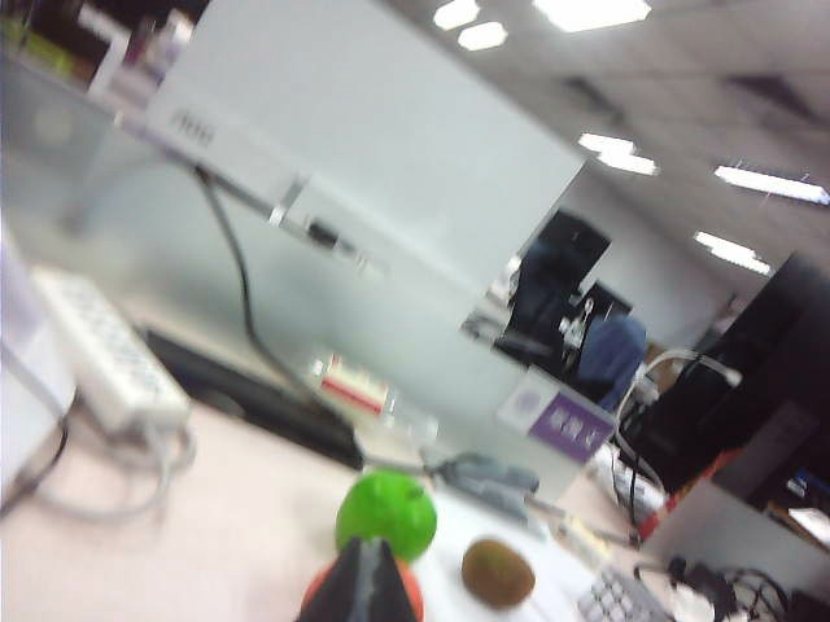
After mirroring the image top-to-bottom, which would appear higher, the power strip seen at (127, 389) or the green apple seen at (387, 506)?
Answer: The green apple.
If I add a logo on one half, which half keeps it off the power strip seen at (127, 389), right or left?
Answer: Right.
